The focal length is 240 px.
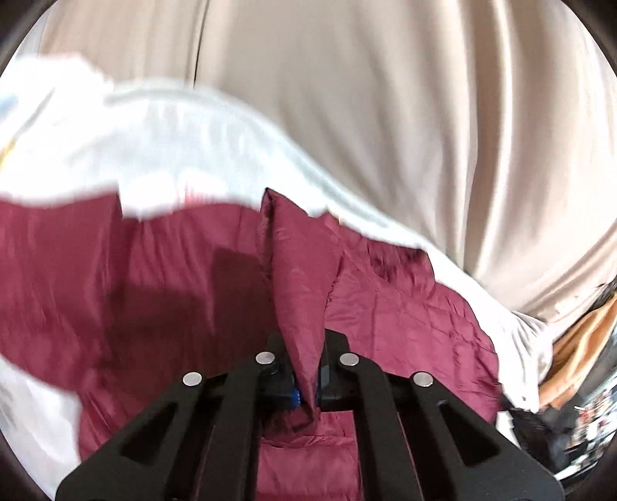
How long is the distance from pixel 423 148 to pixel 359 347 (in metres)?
0.272

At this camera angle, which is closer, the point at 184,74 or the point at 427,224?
the point at 184,74

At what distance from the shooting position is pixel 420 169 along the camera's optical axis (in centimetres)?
31.1

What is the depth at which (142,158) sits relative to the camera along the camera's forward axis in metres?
0.215

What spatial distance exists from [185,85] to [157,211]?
19.3 centimetres

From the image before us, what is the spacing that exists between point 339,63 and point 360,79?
0.110 feet

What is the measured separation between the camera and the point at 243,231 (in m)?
0.242

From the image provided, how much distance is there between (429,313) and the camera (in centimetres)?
27.1

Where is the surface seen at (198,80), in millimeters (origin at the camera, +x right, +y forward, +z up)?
(-163, 259, 254)

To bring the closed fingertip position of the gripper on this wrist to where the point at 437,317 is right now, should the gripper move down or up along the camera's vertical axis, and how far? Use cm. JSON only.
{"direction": "down", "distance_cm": 5.2}

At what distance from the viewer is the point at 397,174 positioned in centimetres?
32.8

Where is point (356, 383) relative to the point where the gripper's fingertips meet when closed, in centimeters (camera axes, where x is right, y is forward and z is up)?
(1.6, -6.4, -0.7)

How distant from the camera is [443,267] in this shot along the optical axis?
403 mm

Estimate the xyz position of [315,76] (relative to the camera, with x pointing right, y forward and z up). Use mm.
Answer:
(9, 246, 224)

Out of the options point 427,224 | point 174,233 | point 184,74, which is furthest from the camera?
point 427,224

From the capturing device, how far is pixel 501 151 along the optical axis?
24.0 centimetres

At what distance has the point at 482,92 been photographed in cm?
19.2

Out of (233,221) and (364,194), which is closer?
(233,221)

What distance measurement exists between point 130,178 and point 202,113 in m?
0.131

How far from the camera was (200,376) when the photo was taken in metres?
0.065

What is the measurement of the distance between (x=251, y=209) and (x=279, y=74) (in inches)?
7.40

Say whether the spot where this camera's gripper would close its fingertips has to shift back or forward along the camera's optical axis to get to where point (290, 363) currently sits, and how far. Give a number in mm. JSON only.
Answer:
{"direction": "back", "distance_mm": 52}

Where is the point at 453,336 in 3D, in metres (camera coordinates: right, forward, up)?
(0.198, 0.266, -0.116)

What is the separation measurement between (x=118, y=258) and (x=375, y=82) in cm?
33.5

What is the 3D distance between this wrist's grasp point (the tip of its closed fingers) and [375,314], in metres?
0.127

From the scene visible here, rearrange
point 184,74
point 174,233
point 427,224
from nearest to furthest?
1. point 174,233
2. point 184,74
3. point 427,224

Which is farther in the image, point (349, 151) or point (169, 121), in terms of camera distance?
point (349, 151)
